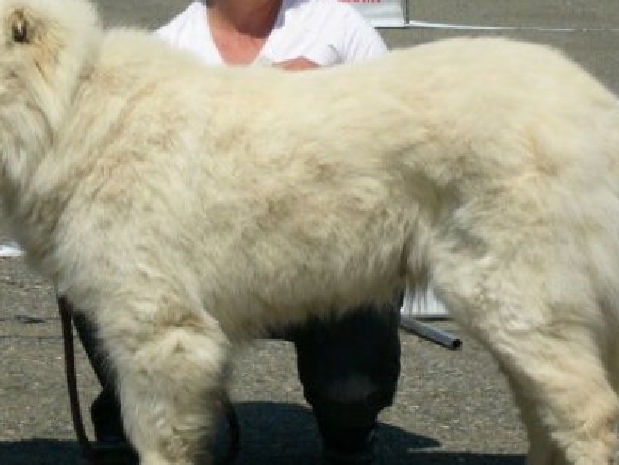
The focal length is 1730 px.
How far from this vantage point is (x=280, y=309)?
207 inches

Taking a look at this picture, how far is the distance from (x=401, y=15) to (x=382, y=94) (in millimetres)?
13250

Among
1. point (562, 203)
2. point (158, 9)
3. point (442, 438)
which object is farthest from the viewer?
point (158, 9)

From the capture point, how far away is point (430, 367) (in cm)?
699

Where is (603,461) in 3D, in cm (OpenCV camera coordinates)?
(85, 66, 501)

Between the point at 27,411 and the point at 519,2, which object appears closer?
the point at 27,411

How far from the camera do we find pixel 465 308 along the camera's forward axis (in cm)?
504

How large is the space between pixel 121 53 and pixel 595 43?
13372mm

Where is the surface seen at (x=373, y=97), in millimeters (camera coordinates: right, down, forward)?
(185, -392, 5038)

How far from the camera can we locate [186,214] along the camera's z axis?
16.6ft

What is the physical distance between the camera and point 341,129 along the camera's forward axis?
5027 millimetres

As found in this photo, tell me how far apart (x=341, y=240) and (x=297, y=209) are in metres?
0.16

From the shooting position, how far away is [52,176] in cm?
515

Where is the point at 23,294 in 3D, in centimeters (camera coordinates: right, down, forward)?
(-132, 29, 794)

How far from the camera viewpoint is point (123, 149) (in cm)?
513

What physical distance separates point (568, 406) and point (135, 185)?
141 centimetres

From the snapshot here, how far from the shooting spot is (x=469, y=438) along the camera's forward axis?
20.2 feet

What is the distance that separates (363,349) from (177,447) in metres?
0.85

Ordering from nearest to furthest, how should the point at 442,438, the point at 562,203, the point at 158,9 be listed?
the point at 562,203, the point at 442,438, the point at 158,9

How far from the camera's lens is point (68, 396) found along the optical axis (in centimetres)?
627

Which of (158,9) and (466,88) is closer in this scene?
(466,88)

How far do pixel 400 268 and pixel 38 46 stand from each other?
4.16ft

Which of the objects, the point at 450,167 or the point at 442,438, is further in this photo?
the point at 442,438
